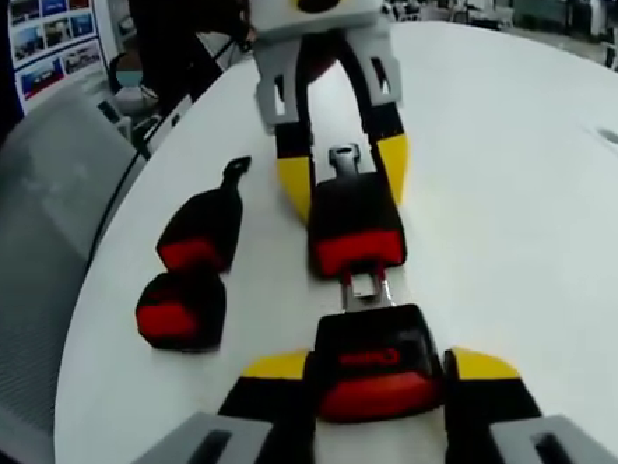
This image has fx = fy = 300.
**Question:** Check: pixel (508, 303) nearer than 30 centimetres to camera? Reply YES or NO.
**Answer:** YES

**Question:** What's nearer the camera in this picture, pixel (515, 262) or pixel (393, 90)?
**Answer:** Pixel (515, 262)

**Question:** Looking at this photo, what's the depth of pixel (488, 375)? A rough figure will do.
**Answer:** 7 centimetres

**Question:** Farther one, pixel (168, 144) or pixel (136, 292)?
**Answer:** Pixel (168, 144)

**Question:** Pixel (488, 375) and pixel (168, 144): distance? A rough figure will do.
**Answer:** 49 centimetres

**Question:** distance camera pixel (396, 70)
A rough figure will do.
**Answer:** 17 centimetres

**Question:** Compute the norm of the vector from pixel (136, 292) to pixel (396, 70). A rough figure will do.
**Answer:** 24 centimetres

